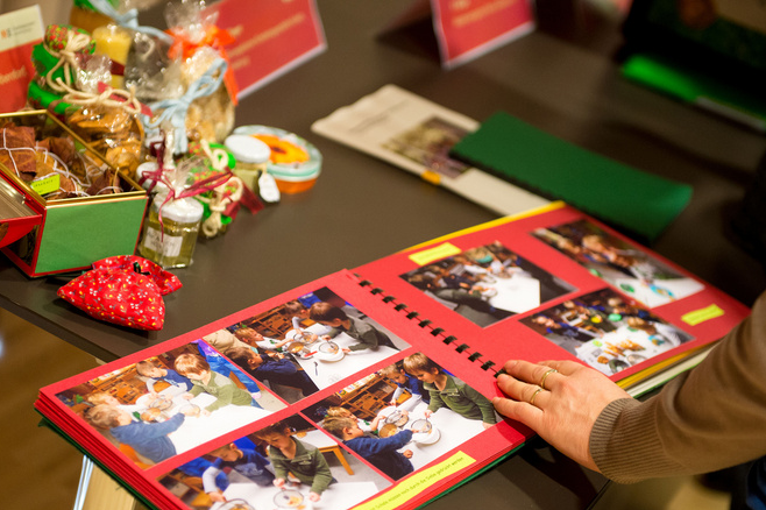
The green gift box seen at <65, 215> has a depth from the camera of 1.13 meters.
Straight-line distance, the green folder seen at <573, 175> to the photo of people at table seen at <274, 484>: 0.69 meters.
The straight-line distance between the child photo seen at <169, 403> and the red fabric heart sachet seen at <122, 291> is 0.12 meters.
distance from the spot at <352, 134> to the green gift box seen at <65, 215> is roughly 0.50 meters
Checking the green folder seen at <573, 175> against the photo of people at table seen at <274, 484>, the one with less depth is the photo of people at table.
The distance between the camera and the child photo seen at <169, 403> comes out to 1.06 meters.
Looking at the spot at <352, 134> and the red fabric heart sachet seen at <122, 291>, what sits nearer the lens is the red fabric heart sachet seen at <122, 291>.
